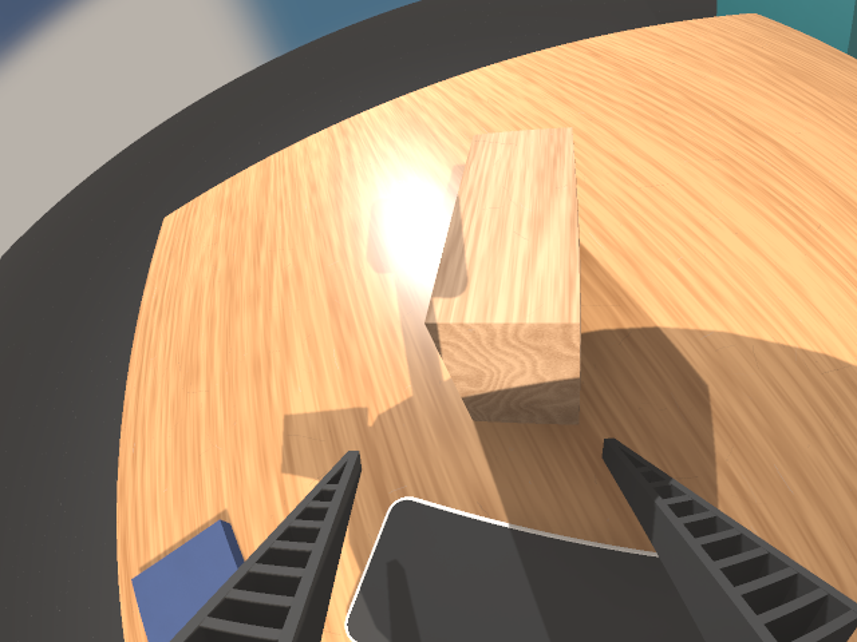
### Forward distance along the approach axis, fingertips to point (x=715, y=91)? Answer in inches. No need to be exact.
Point (x=715, y=91): 9 inches.

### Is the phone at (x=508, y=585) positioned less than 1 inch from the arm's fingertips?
No

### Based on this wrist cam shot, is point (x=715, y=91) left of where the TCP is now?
No

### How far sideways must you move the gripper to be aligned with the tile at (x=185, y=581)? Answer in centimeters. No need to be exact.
16 centimeters to the left to line up with the tile at (x=185, y=581).

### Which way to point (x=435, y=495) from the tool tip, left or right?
Hmm, left.

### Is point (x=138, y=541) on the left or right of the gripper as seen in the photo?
Point (x=138, y=541)? left.

